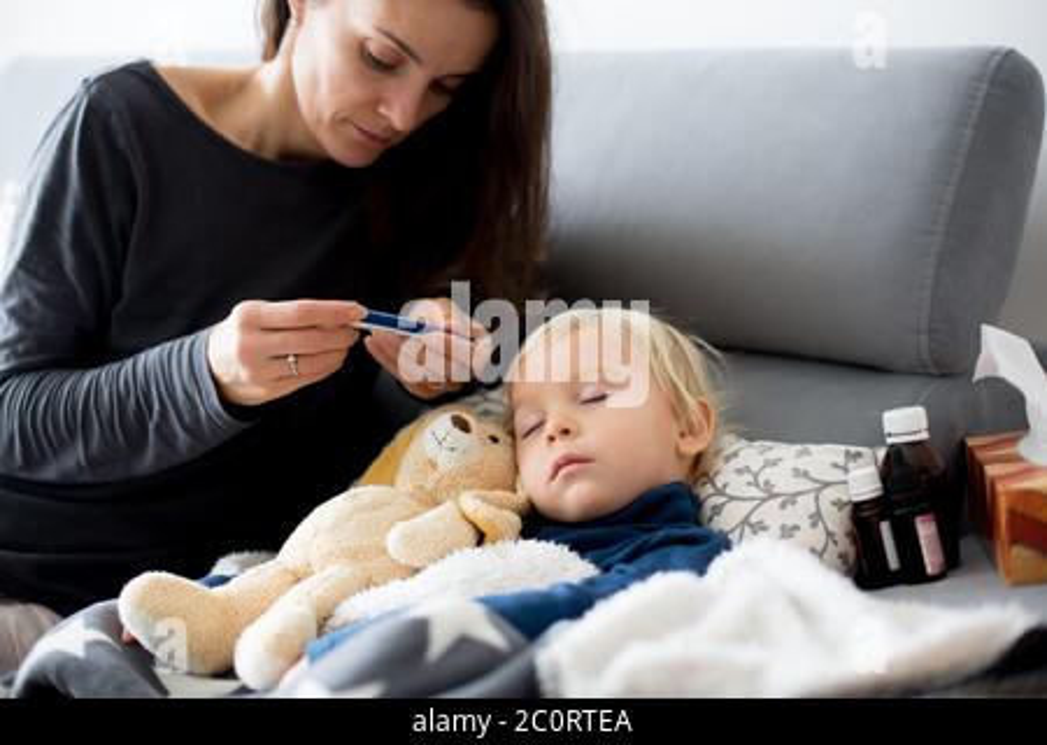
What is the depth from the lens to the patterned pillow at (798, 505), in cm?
125.4
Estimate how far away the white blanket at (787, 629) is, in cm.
89.3
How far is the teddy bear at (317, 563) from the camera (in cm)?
119.1
